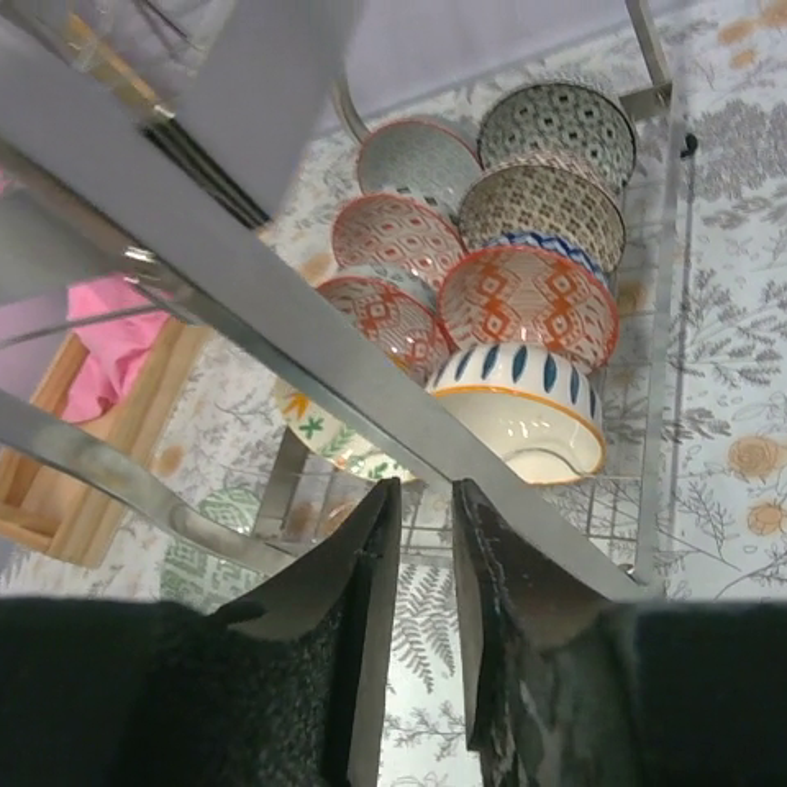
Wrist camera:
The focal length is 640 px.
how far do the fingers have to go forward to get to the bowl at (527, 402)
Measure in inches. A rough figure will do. About 5 inches
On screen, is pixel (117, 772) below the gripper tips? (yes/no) Yes
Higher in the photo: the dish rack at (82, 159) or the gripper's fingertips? The dish rack at (82, 159)
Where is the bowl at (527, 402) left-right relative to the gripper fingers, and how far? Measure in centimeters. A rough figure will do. 5 centimeters to the right
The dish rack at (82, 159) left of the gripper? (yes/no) Yes
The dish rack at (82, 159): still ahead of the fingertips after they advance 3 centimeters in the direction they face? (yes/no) No
